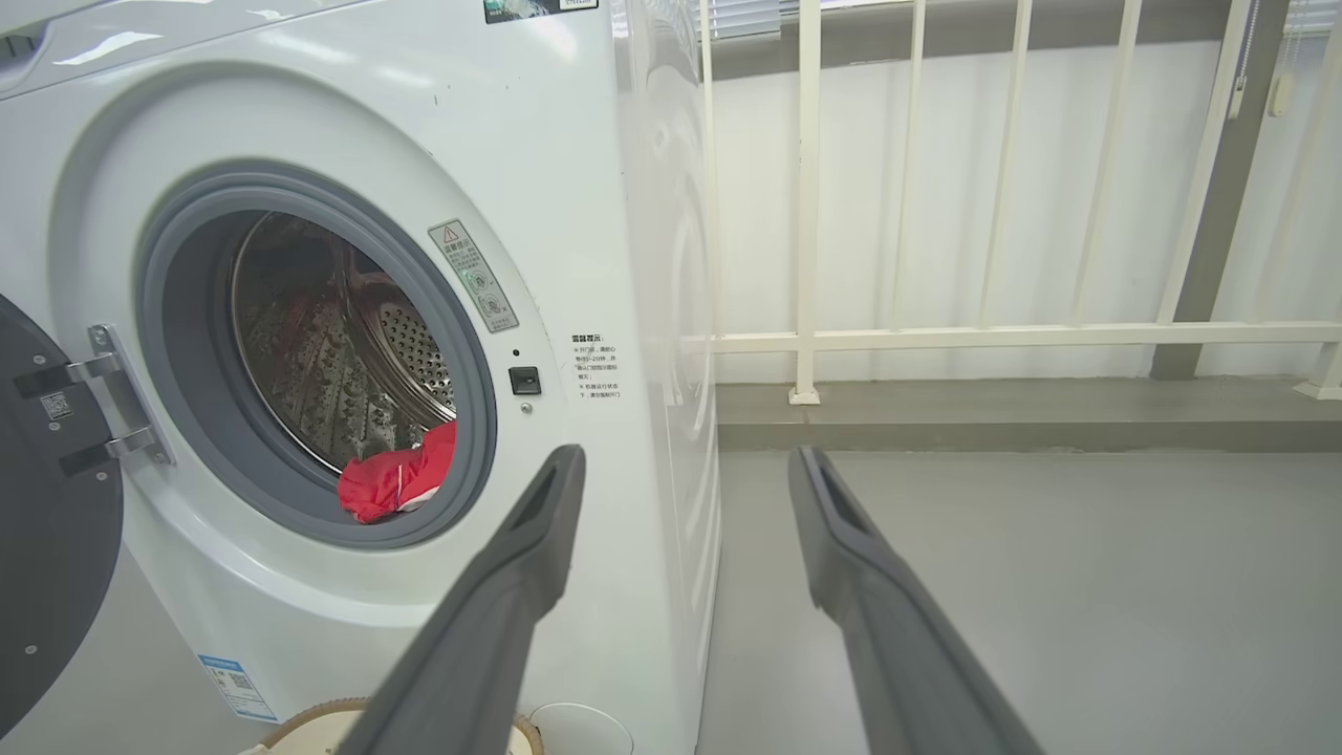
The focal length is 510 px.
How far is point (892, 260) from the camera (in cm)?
125.1
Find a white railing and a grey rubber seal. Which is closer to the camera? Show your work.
White railing: pixel (803, 342), depth: about 128.7 cm
Grey rubber seal: pixel (244, 447), depth: about 50.7 cm
Compare the depths: 50.7 < 128.7
Closer to the camera: grey rubber seal
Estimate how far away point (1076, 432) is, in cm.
111.2
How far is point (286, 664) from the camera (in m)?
0.566
